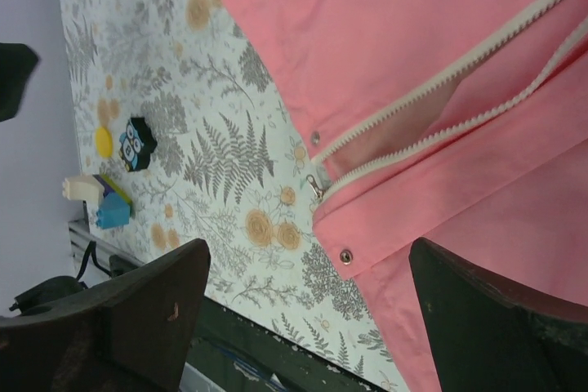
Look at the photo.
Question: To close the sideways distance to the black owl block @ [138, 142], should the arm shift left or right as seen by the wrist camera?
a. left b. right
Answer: a

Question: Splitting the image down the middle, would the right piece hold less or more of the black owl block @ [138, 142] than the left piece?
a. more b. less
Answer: b

